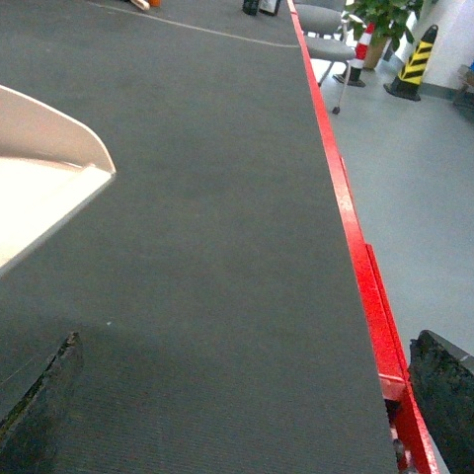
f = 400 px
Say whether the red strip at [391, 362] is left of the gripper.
no
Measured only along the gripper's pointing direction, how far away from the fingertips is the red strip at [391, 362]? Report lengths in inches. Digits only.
9.2
